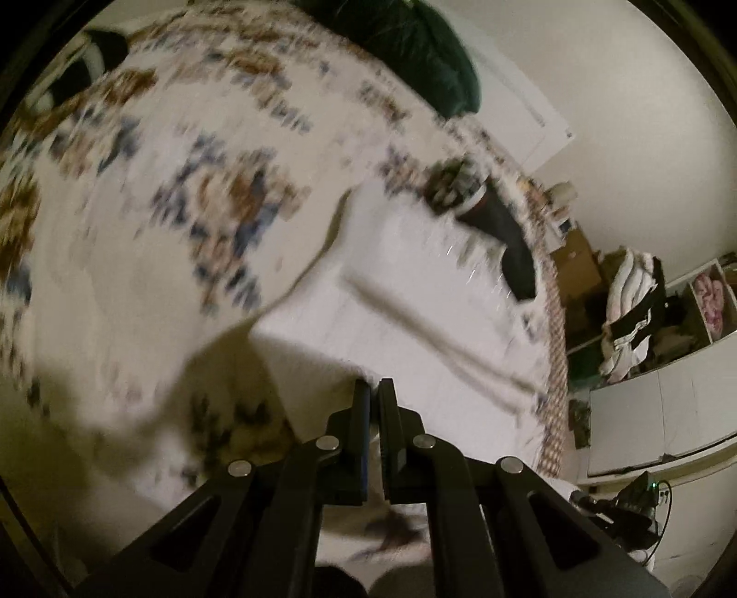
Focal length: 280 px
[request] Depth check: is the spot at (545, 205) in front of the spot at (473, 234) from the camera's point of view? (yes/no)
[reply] no
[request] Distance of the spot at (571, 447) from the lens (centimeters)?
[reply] 178.7
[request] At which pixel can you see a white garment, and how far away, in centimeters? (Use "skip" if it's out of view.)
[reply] (415, 295), 39.1 centimetres
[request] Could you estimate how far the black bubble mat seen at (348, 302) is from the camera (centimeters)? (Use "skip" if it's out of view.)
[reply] skip
